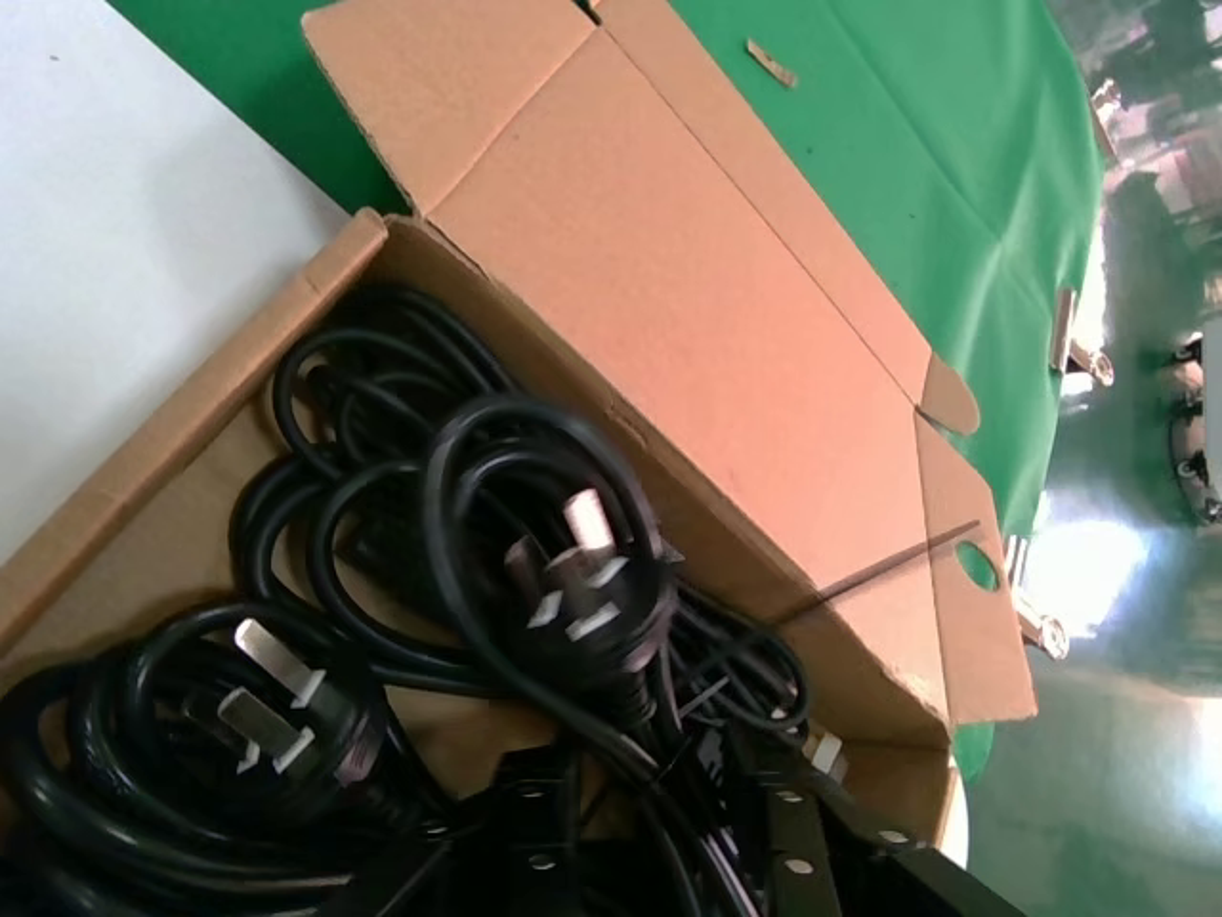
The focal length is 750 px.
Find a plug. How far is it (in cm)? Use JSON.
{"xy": [592, 629], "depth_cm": 15.2}
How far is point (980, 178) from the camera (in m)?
0.478
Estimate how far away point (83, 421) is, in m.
0.167
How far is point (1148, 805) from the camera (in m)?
2.428
